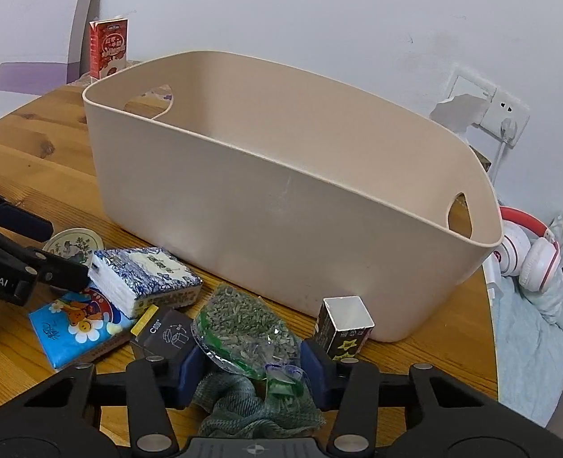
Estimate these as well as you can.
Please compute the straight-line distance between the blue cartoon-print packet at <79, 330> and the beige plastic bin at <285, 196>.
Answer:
0.145 m.
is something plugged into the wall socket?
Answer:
Yes, a white plug with a cord is in the socket.
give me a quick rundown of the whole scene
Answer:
A big beige bin with cutout handles sits on a wooden table, with small boxes, packets and a clear bag of dried greenish bits in front of it. Black gripper parts show along the bottom and left edges. Behind are a pale wall with sockets, a small red carton and red and white headphones.
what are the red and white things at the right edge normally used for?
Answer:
They're headphones, used for listening to audio.
